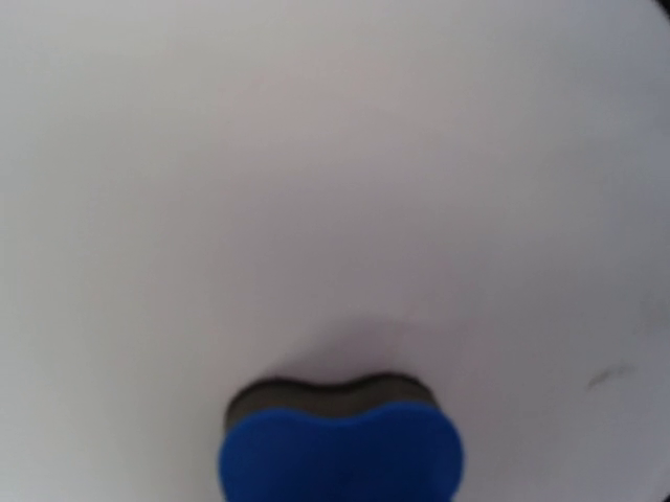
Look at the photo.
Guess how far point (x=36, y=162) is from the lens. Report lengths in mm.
89 mm
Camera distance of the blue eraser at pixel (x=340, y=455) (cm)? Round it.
7 cm
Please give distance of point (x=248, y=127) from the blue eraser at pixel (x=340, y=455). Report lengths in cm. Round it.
6 cm
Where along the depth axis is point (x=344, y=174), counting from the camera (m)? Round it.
0.10 m
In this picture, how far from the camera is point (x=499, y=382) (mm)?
103 mm
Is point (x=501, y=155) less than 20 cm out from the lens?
yes
